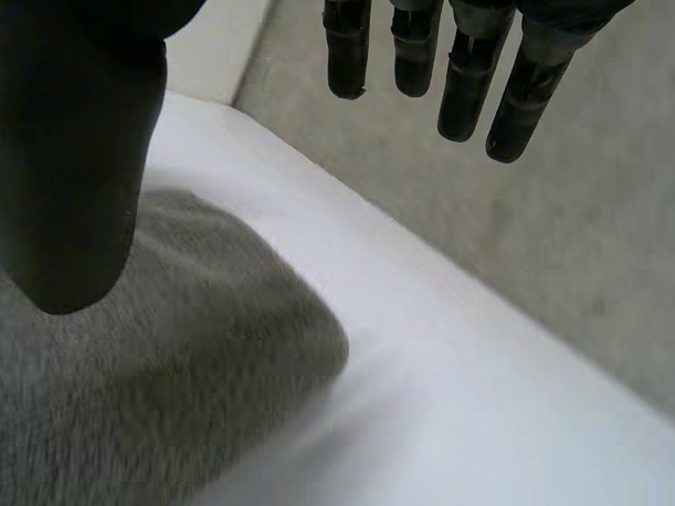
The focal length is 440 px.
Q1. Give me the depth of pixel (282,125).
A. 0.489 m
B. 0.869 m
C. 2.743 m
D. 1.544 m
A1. B

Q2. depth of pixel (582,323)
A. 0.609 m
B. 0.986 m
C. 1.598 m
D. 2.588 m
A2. A

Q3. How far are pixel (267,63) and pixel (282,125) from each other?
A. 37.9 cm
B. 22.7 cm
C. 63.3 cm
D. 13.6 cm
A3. D

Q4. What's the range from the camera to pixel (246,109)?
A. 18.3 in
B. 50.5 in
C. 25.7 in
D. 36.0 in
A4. D

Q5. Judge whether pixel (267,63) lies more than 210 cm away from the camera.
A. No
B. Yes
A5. A

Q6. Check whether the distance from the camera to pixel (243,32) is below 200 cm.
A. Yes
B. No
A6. A

